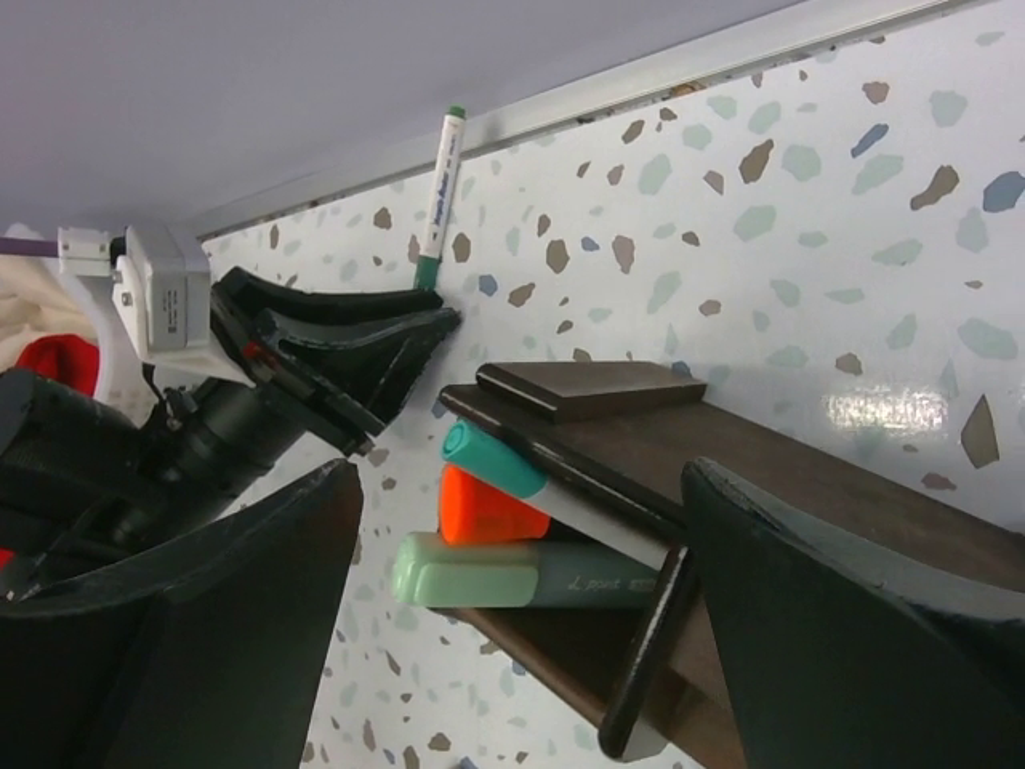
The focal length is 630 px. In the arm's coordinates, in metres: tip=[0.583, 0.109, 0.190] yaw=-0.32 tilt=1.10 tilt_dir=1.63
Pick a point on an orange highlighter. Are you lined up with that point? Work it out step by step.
Orange highlighter: at (478, 513)
Going straight down, the gripper lands at: (576, 468)
Gap right in the picture ≈ -0.036 m
Gap up in the picture ≈ -0.014 m
Picture right, in the arm's axes = (cos(yaw), sin(yaw)) = (cos(-0.32), sin(-0.32)) = (0.949, -0.315)
Picture up, in the arm's axes = (-sin(yaw), cos(yaw)) = (0.315, 0.949)
Move = gap right × picture right + gap up × picture up = -0.036 × (0.949, -0.315) + (-0.014) × (0.315, 0.949) = (-0.039, -0.002) m
New position = tip + move = (0.583, 0.109) + (-0.039, -0.002) = (0.544, 0.107) m
Length of the move = √((-0.039)² + (-0.002)²) = 0.039 m
Lined up (within 0.02 m)? 0.039 ≥ 0.02, so no
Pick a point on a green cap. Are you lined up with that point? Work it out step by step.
Green cap: at (436, 575)
Going straight down, the gripper lands at: (576, 468)
Gap right in the picture ≈ -0.046 m
Gap up in the picture ≈ -0.033 m
Picture right, in the arm's axes = (cos(yaw), sin(yaw)) = (cos(-0.32), sin(-0.32)) = (0.949, -0.315)
Picture up, in the arm's axes = (-sin(yaw), cos(yaw)) = (0.315, 0.949)
Move = gap right × picture right + gap up × picture up = -0.046 × (0.949, -0.315) + (-0.033) × (0.315, 0.949) = (-0.054, -0.017) m
New position = tip + move = (0.583, 0.109) + (-0.054, -0.017) = (0.529, 0.092) m
Length of the move = √((-0.054)² + (-0.017)²) = 0.057 m
Lined up (within 0.02 m)? 0.057 ≥ 0.02, so no
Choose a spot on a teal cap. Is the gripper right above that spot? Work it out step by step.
Teal cap: at (471, 449)
Going straight down, the gripper lands at: (576, 468)
Gap right in the picture ≈ -0.025 m
Gap up in the picture ≈ 0.004 m
Picture right, in the arm's axes = (cos(yaw), sin(yaw)) = (cos(-0.32), sin(-0.32)) = (0.949, -0.315)
Picture up, in the arm's axes = (-sin(yaw), cos(yaw)) = (0.315, 0.949)
Move = gap right × picture right + gap up × picture up = -0.025 × (0.949, -0.315) + 0.004 × (0.315, 0.949) = (-0.022, 0.012) m
New position = tip + move = (0.583, 0.109) + (-0.022, 0.012) = (0.561, 0.121) m
Length of the move = √((-0.022)² + 0.012²) = 0.025 m
Lined up (within 0.02 m)? 0.025 ≥ 0.02, so no
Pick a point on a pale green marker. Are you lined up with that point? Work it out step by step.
Pale green marker: at (446, 167)
Going straight down, the gripper lands at: (576, 468)
Gap right in the picture ≈ -0.176 m
Gap up in the picture ≈ 0.185 m
Picture right, in the arm's axes = (cos(yaw), sin(yaw)) = (cos(-0.32), sin(-0.32)) = (0.949, -0.315)
Picture up, in the arm's axes = (-sin(yaw), cos(yaw)) = (0.315, 0.949)
Move = gap right × picture right + gap up × picture up = -0.176 × (0.949, -0.315) + 0.185 × (0.315, 0.949) = (-0.109, 0.231) m
New position = tip + move = (0.583, 0.109) + (-0.109, 0.231) = (0.474, 0.340) m
Length of the move = √((-0.109)² + 0.231²) = 0.255 m
Lined up (within 0.02 m)? 0.255 ≥ 0.02, so no
